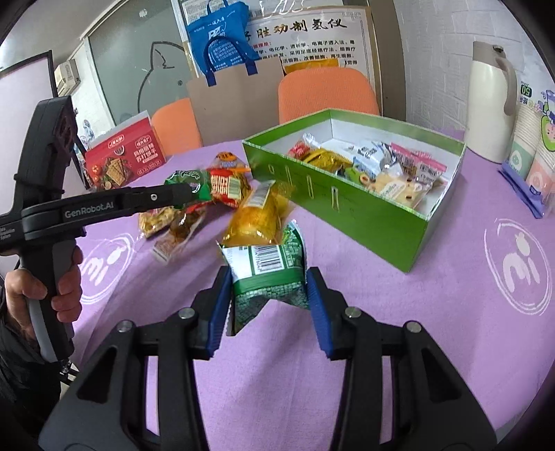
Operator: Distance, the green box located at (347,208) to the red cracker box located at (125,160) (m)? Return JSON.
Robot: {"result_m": 0.553}
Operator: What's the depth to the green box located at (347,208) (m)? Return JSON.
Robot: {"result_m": 0.184}
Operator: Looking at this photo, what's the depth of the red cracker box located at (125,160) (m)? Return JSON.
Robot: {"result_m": 0.464}
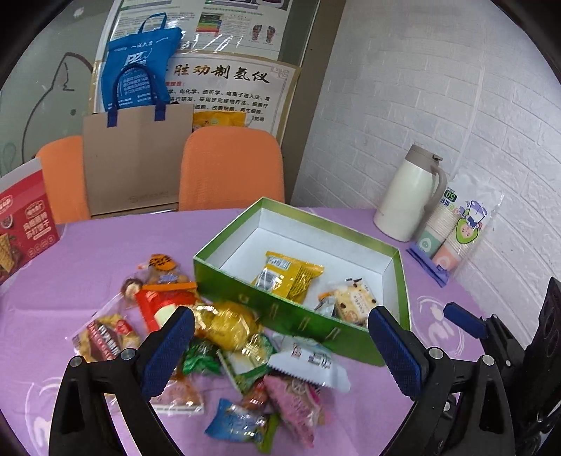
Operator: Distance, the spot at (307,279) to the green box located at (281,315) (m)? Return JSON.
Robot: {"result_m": 0.080}
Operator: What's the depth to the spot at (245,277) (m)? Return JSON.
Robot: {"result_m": 0.312}
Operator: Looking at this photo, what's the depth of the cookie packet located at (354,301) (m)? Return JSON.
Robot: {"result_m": 0.267}
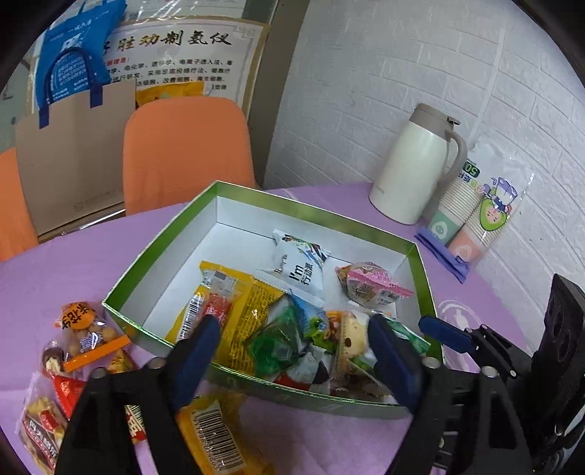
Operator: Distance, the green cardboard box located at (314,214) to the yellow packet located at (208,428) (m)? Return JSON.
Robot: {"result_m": 0.235}
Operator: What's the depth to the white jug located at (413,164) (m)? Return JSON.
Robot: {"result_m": 0.351}
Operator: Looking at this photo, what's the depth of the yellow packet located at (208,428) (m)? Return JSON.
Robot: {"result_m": 0.100}
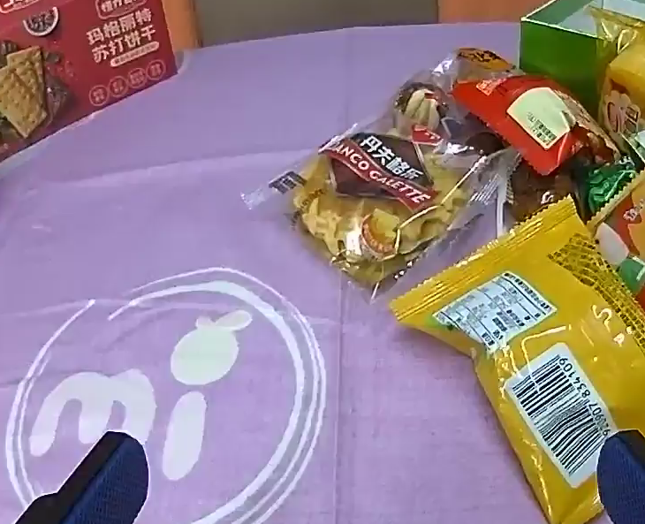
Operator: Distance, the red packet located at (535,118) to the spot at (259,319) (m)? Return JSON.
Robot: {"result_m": 0.160}
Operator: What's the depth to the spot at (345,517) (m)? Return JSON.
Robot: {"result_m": 0.165}
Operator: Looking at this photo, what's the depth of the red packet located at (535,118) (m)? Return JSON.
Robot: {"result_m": 0.242}
